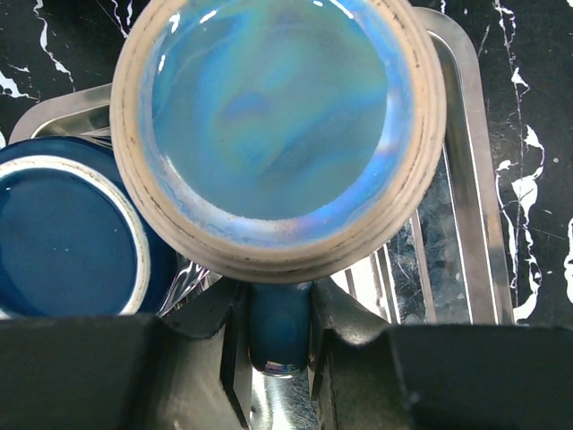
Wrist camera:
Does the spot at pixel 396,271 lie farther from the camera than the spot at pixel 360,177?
yep
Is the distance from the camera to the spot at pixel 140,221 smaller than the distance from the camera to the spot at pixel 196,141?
nope
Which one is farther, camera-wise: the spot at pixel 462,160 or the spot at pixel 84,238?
the spot at pixel 462,160
